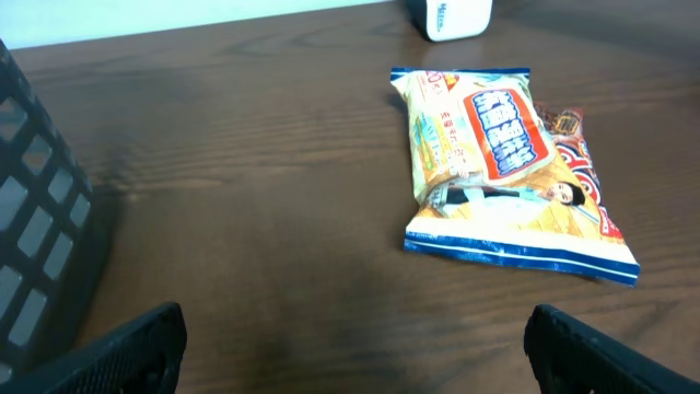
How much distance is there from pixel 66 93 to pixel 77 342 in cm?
32.7

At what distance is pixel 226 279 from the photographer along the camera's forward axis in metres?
0.244

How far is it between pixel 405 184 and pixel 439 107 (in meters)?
0.069

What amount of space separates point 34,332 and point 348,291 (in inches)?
6.65

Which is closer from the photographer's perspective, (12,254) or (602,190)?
(12,254)

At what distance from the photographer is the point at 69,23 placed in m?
0.490

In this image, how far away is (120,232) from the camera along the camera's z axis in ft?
0.896

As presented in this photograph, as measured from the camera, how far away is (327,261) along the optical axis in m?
0.251

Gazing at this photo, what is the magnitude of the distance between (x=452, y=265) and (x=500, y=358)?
0.211ft

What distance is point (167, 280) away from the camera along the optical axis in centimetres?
24.4

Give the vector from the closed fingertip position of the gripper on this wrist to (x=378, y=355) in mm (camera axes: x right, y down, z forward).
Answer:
(16, 59, 113)

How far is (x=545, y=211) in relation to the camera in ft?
0.680

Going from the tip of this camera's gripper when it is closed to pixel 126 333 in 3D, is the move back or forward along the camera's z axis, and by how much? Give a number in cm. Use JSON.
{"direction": "back", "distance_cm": 2.0}

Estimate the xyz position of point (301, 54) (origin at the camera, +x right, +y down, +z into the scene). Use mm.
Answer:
(-66, -183, 452)

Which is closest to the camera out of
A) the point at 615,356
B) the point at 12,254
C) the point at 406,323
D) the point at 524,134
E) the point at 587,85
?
the point at 615,356

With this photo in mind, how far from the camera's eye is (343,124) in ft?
1.158

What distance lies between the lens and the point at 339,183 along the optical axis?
30.1cm

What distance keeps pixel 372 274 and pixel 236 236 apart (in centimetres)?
10.6

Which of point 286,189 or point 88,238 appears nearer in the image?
point 88,238

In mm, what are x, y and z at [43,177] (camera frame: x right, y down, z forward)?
(-166, -10, 188)

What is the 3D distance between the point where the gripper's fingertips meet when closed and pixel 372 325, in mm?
133

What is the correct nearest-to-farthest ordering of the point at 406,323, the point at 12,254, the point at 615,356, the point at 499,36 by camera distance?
the point at 615,356
the point at 12,254
the point at 406,323
the point at 499,36

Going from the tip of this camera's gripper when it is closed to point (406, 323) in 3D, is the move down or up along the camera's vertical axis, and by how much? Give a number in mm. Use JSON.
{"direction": "down", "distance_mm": 44}

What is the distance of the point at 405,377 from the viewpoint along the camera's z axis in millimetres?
200

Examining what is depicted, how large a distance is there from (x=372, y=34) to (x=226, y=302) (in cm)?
39.7

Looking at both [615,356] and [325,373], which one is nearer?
[615,356]

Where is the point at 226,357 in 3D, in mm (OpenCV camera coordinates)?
(-75, 95, 210)
